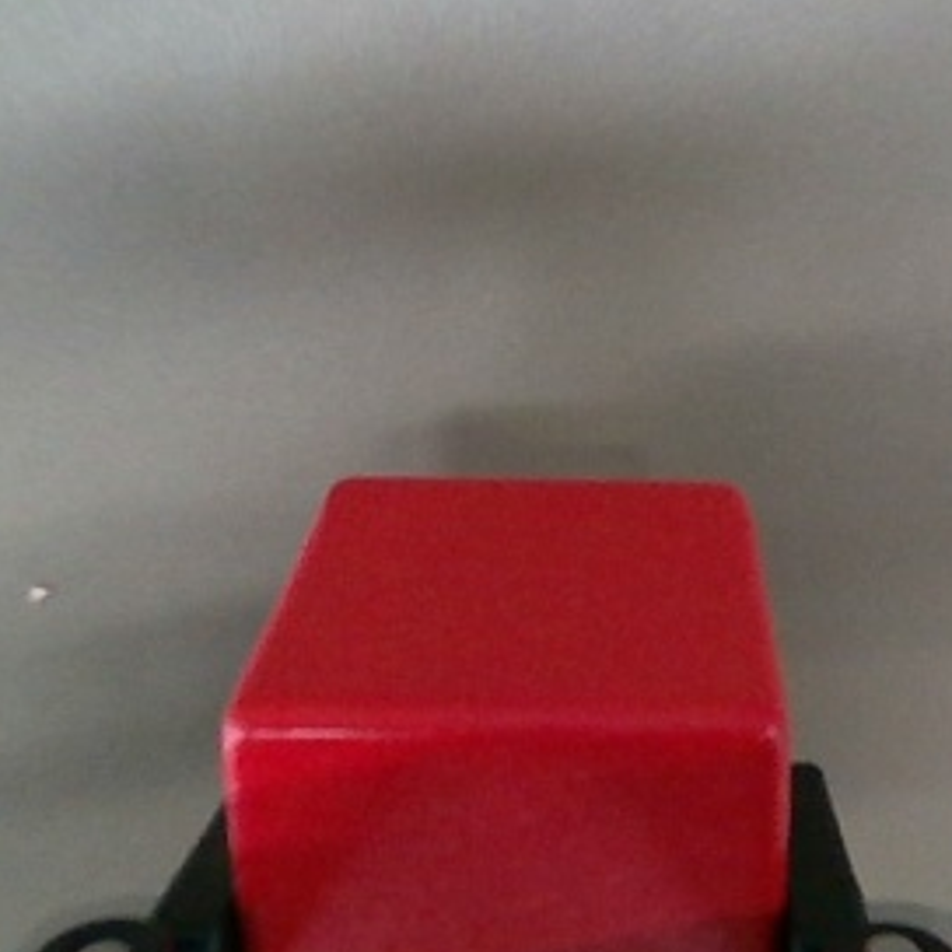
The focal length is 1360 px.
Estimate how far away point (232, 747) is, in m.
0.12
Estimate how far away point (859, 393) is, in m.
0.21
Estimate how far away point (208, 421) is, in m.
0.20
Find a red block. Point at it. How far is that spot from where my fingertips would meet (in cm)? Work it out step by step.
Where the fingertips would meet: pixel (530, 832), depth ≈ 16.4 cm
Red block: pixel (509, 750), depth ≈ 12.1 cm
Forward = object depth - fingertip depth = 12.1 - 16.4 = -4.3 cm
Right of the fingertips ≈ 0.1 cm
Down from the fingertips ≈ -2.4 cm
Straight-line distance = sqrt(forward^2 + right^2 + down^2) = sqrt((-4.3)^2 + 0.1^2 + (-2.4)^2) = 4.9 cm
